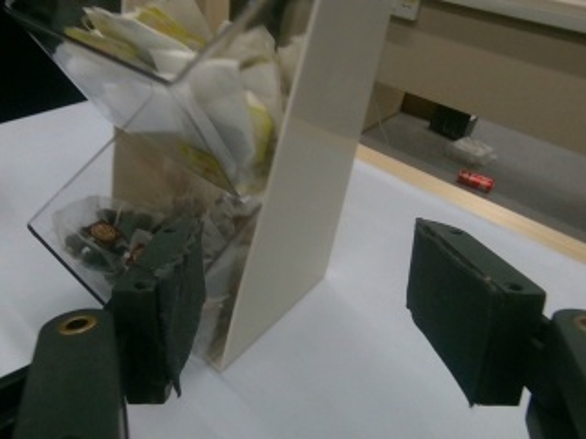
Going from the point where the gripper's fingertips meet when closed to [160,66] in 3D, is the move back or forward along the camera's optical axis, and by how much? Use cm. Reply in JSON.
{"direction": "forward", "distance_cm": 5.2}

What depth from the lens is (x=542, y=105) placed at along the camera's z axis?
135.8 centimetres

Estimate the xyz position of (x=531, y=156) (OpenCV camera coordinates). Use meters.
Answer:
(1.188, -0.315, 2.044)

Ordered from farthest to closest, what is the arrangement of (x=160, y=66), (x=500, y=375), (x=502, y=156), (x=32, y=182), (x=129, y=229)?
1. (x=502, y=156)
2. (x=32, y=182)
3. (x=129, y=229)
4. (x=160, y=66)
5. (x=500, y=375)

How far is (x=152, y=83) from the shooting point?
0.450 ft

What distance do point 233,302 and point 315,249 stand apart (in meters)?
0.08

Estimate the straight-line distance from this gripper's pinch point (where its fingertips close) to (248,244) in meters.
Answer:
0.12

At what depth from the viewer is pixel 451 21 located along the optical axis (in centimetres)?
140.5

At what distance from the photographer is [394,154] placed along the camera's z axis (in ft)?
6.26

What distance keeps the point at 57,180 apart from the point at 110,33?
0.988ft

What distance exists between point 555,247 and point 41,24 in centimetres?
48.3

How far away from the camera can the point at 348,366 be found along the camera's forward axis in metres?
0.28

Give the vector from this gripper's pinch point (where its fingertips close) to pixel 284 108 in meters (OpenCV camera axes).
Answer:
(-0.006, -0.059, 0.077)

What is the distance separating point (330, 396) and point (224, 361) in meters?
0.07

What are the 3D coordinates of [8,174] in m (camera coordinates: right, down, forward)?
(-0.302, -0.048, 0.403)

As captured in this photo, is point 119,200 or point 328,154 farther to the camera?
point 119,200

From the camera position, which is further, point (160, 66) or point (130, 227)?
point (130, 227)

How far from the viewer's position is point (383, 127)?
6.954 ft

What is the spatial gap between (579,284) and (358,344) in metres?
0.23

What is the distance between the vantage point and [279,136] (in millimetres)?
196

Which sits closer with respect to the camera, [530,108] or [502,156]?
[530,108]

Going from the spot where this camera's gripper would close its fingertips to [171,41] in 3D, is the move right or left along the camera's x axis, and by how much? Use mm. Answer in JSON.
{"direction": "left", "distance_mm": 53}

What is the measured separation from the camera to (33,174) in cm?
40.8

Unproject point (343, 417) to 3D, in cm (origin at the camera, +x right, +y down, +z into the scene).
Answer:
(3.1, 12.4, 25.1)

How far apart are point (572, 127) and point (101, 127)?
4.710 ft

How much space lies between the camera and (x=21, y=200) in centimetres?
37.4

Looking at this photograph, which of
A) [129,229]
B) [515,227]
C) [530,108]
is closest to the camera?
[129,229]
